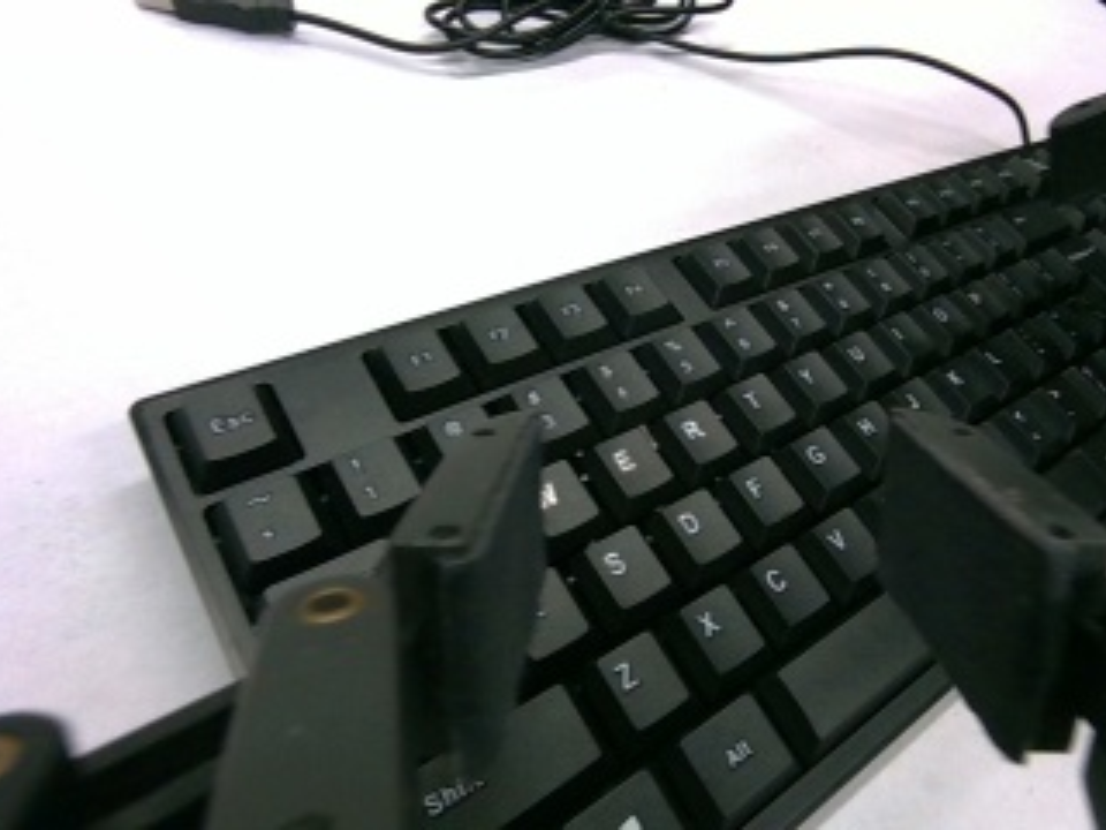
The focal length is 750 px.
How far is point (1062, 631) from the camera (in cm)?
7.0
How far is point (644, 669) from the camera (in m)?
0.135
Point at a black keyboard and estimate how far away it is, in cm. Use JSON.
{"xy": [710, 361], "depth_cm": 18.1}
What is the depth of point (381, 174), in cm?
22.2
